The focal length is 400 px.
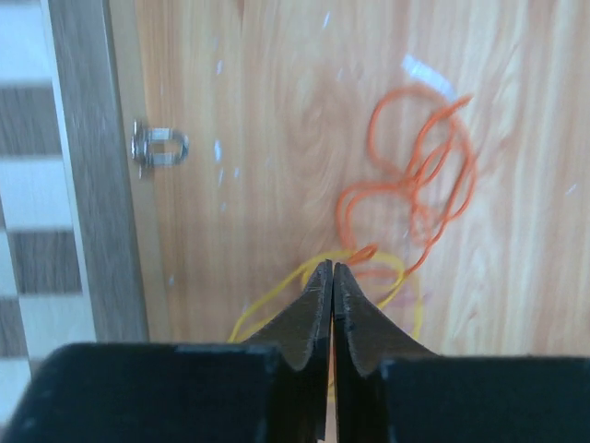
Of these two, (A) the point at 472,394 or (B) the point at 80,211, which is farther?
(B) the point at 80,211

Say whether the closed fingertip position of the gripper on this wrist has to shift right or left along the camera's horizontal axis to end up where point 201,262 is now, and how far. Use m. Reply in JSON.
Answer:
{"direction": "left", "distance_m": 0.061}

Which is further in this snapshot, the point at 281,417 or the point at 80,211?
the point at 80,211

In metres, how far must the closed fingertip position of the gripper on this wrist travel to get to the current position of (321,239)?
0.051

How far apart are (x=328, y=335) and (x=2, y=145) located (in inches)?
6.78

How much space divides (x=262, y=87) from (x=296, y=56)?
0.021 metres

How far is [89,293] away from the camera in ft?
0.621

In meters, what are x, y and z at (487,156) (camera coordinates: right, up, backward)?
(0.092, 0.031, -0.183)

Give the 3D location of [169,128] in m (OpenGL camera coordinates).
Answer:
(-0.059, 0.044, -0.197)

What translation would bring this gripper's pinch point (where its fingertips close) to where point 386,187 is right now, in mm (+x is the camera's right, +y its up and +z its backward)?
(31, 35, -42)

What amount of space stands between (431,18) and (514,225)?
0.347ft

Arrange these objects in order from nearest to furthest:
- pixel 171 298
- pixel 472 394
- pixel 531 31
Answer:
pixel 472 394
pixel 531 31
pixel 171 298

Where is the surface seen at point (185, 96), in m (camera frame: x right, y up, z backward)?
(-0.051, 0.059, -0.194)

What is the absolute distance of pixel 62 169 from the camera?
181mm

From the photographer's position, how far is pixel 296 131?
191mm

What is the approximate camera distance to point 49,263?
189 millimetres

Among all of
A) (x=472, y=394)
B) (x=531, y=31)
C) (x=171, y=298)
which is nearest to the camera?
(x=472, y=394)

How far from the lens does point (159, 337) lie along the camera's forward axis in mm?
208

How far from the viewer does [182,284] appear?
0.211 meters

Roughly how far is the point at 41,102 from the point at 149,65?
48mm

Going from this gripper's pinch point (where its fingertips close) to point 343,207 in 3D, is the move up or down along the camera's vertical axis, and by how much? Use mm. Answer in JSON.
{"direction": "up", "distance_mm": 26}

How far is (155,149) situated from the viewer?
0.198 metres

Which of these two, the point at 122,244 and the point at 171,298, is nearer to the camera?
the point at 122,244

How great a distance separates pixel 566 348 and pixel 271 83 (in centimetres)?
20.2

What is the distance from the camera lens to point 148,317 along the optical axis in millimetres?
193

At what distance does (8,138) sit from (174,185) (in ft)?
0.223

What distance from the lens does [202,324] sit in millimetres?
213
